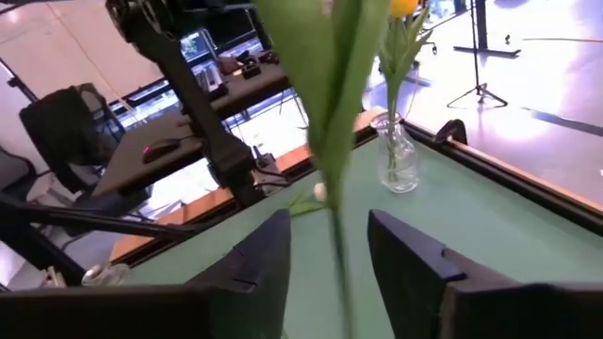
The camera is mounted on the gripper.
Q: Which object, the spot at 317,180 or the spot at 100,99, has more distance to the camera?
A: The spot at 100,99
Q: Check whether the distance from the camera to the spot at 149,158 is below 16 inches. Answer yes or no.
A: No
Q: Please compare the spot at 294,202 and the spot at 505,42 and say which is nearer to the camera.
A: The spot at 294,202
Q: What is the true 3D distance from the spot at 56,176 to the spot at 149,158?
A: 59.4 inches
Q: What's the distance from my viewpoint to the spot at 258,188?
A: 25.7 inches
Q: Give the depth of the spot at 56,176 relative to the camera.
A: 76.7 inches
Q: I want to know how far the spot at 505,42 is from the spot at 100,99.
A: 132.0 inches
